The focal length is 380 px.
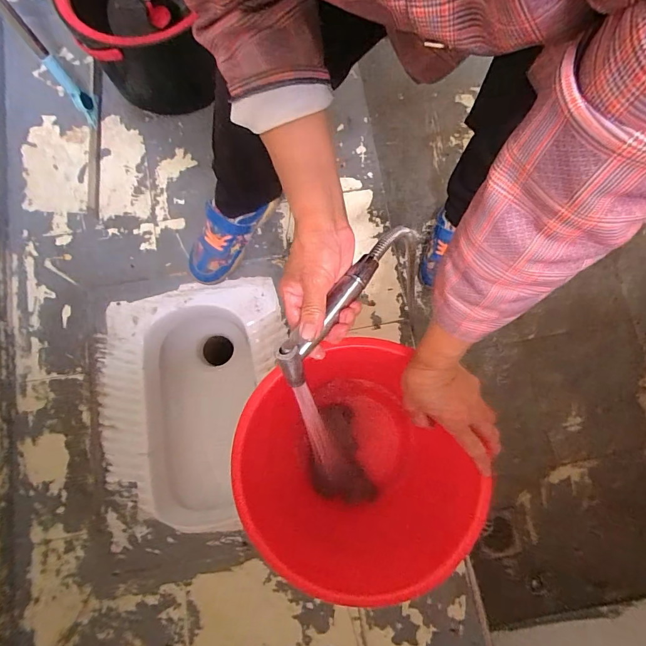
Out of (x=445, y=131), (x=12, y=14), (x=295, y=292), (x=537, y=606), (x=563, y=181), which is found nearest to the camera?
(x=563, y=181)

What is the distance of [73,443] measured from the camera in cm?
71.5

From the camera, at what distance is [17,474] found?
26.52 inches

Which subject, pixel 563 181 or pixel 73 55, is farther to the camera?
pixel 73 55

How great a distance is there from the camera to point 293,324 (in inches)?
14.20

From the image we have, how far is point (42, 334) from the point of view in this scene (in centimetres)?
72.9

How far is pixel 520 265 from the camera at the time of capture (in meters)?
0.265

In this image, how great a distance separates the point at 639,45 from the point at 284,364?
28.6 centimetres

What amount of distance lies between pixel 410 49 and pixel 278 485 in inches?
20.83

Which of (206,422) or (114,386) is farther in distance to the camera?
(206,422)

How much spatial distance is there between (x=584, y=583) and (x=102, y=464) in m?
1.056

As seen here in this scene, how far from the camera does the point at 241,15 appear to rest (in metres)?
0.291

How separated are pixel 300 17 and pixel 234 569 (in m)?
0.791

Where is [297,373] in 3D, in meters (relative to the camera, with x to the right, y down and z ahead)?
(-0.024, 0.047, 0.351)

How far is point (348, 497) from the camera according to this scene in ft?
2.184

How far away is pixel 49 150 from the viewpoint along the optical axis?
0.805m

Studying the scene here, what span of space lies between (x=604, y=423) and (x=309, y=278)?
3.147 feet

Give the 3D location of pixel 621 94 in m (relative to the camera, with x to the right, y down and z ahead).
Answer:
(0.126, -0.097, 0.159)

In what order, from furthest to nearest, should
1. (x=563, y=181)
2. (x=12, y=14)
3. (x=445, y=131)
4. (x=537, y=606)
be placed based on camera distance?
(x=445, y=131) → (x=537, y=606) → (x=12, y=14) → (x=563, y=181)

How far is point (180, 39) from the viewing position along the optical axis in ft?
2.617

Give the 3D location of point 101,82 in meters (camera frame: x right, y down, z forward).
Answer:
(-0.480, -0.520, 0.814)

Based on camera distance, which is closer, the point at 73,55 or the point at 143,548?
the point at 143,548

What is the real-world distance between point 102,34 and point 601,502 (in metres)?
1.422
